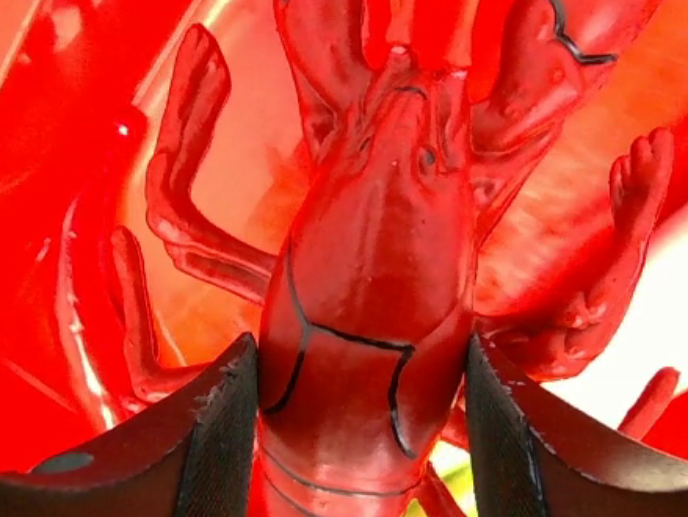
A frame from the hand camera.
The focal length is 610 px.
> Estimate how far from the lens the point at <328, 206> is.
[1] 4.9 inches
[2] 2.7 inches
[1]
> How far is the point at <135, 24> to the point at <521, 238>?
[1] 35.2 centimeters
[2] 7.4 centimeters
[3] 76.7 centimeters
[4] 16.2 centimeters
[4]
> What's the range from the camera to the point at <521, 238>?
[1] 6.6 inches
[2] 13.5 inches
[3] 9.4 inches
[3]
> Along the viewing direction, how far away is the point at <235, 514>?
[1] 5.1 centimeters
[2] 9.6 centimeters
[2]
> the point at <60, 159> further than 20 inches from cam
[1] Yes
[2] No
[2]
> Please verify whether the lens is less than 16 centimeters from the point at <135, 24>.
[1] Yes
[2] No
[2]
